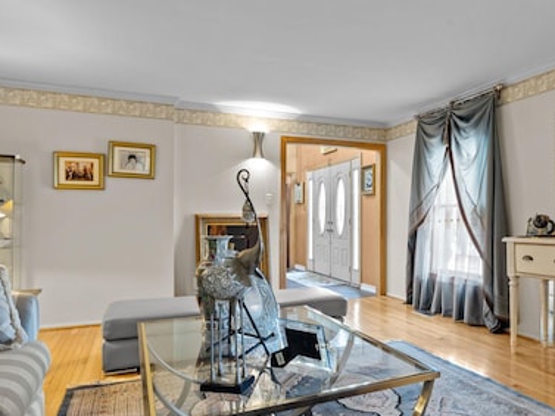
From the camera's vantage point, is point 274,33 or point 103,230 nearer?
point 274,33

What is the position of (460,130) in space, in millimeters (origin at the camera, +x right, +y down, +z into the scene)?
(1841, -787, 4366)

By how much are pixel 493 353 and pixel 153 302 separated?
256 cm

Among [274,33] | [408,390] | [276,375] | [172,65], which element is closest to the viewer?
[276,375]

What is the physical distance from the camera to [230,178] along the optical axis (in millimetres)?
5367

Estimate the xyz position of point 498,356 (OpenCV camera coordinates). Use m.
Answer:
(1.64, 1.11, 3.16)

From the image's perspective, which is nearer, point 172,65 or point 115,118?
point 172,65

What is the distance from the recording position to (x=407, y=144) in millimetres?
5501

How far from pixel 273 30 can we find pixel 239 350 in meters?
2.23

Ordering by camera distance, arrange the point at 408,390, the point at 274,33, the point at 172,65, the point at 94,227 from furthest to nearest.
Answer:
the point at 94,227 > the point at 172,65 > the point at 274,33 > the point at 408,390

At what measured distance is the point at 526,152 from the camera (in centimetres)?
368

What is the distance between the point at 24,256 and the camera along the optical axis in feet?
15.2

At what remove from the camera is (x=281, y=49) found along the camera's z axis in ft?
11.5

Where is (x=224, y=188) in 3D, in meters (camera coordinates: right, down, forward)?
(-0.57, -0.21, 5.36)

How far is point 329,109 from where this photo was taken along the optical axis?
5278 millimetres

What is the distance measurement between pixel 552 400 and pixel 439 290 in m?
2.37

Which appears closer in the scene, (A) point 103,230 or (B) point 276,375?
(B) point 276,375

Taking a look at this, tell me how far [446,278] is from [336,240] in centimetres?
338

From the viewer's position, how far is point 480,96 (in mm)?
4121

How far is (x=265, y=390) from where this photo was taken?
1.50 metres

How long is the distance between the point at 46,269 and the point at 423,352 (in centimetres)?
357

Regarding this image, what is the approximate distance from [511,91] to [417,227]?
1.86 metres

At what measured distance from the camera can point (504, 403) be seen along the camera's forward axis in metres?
2.32
